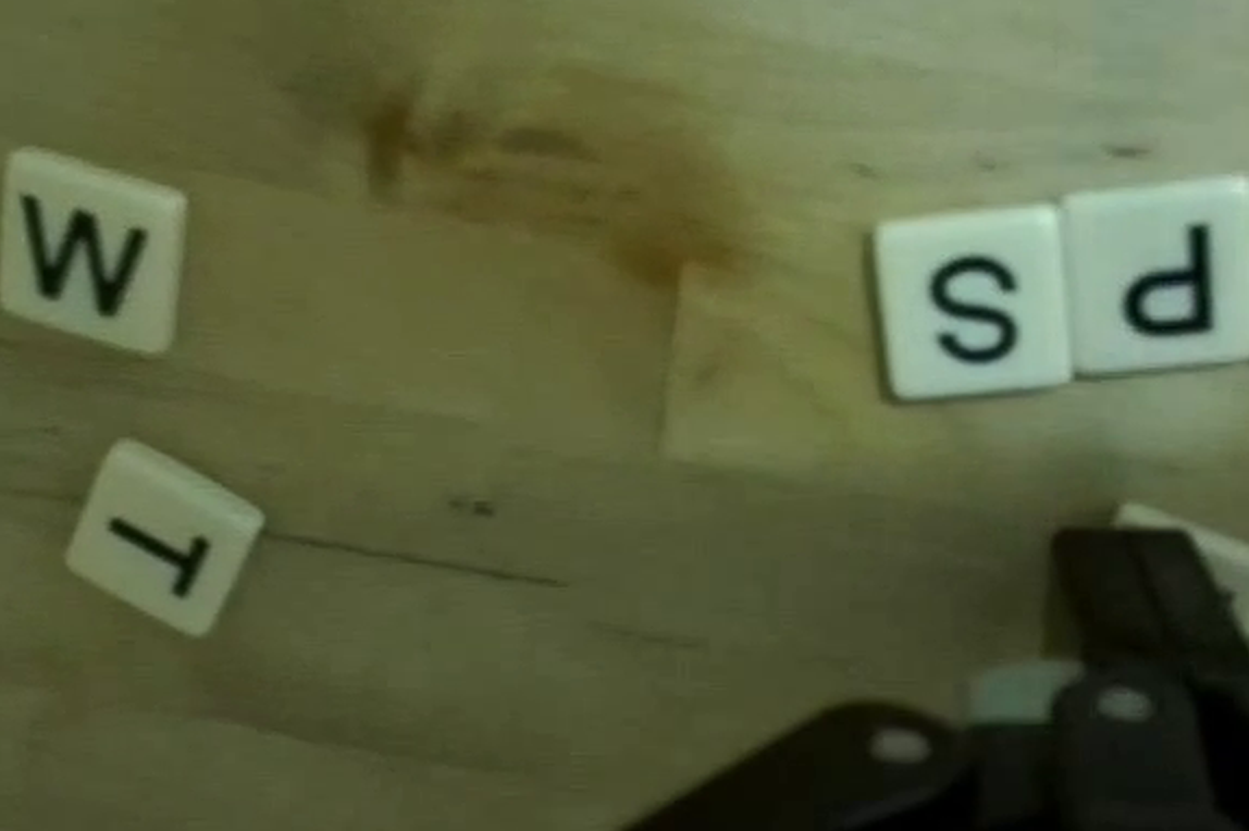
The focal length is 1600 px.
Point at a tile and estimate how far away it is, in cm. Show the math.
Pixel: (962, 266)
Endpoints: (876, 312), (1065, 294)
Size in pixels = √((1065 - 876)² + (312 - 294)²) = 190 px
Actual size ≈ 1.9 cm
Distance = focal length × actual size / size in pixels = 1600 × 1.9 / 190 = 16.0 cm
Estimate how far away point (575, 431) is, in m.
0.18
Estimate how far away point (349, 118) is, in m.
0.17
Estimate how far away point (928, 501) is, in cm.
17.6
